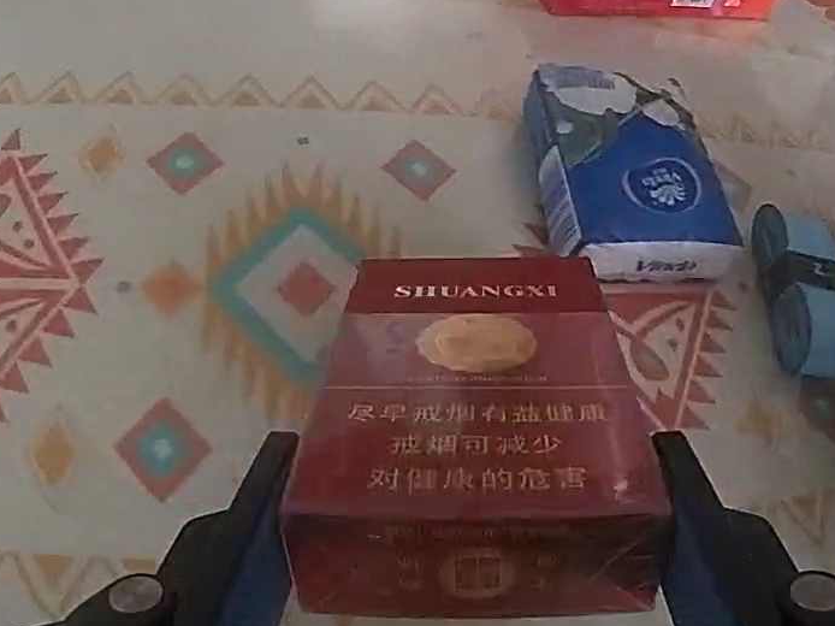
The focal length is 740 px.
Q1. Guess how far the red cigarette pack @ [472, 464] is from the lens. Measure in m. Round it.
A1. ~0.11 meters.

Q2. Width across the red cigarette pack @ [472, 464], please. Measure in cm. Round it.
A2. ~5 centimeters.

